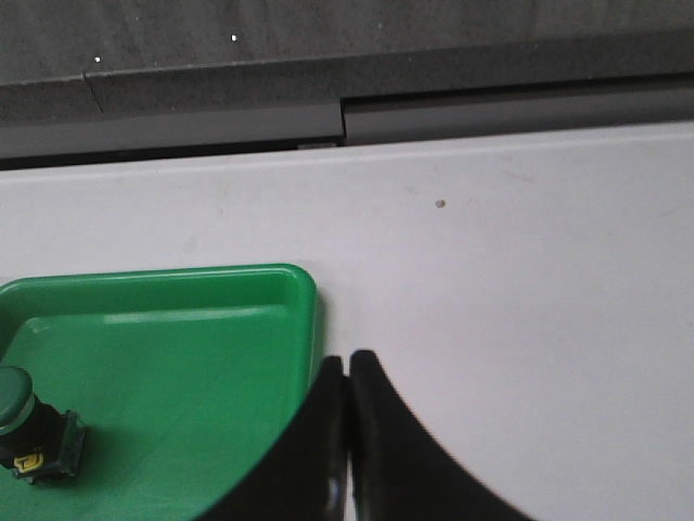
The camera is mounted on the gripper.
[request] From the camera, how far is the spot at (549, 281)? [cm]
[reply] 39.9cm
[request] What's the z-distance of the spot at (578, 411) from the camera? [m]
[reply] 0.327m
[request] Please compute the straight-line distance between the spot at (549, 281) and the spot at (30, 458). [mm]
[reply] 351mm
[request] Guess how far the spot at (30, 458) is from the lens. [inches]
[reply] 11.5in
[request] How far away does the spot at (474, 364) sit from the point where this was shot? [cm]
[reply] 35.6cm
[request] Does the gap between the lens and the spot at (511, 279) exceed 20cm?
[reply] yes
